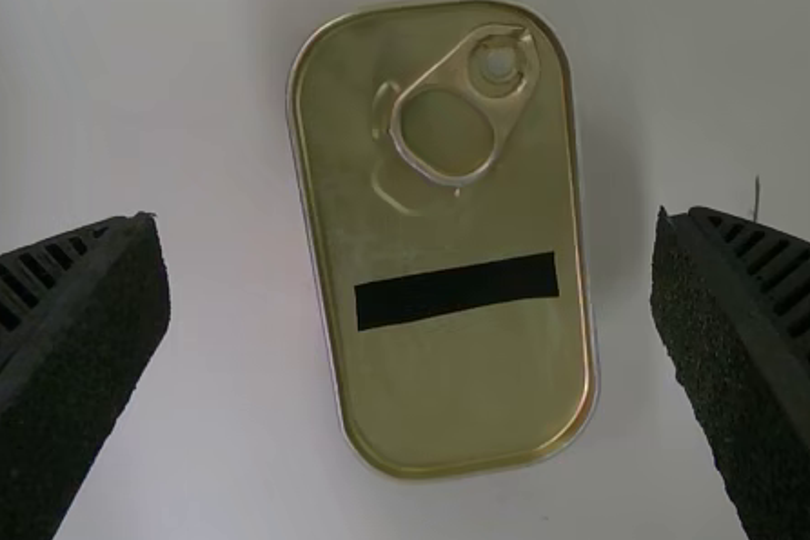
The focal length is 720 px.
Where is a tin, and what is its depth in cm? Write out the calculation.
Pixel: (449, 390)
Endpoints: (421, 4), (463, 475)
Size in the image = √((463 − 421)² + (475 − 4)²) = 473 px
True size ≈ 10.0 cm
Distance from the camera = focal length × true size ÷ size in the image = 720 × 10.0 ÷ 473 = 15.2 cm
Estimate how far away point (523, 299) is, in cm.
15.3
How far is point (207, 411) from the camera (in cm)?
19.8
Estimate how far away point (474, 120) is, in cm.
14.3
